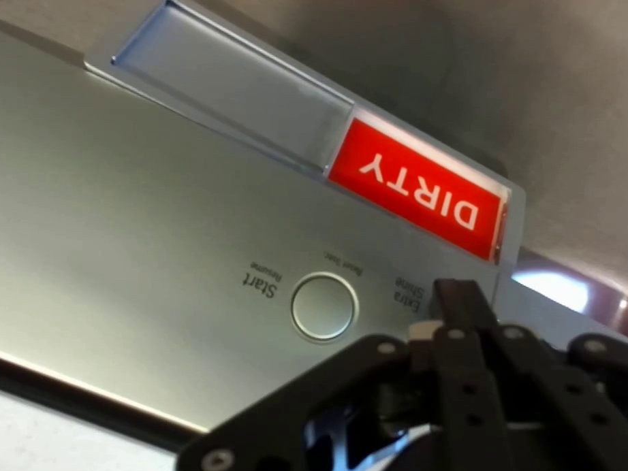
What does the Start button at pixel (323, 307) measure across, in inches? 0.9 in
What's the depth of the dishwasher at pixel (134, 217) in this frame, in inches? 6.1 in
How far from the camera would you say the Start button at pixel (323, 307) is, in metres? 0.165 m
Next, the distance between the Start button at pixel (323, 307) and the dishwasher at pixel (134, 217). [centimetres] 6.5 cm
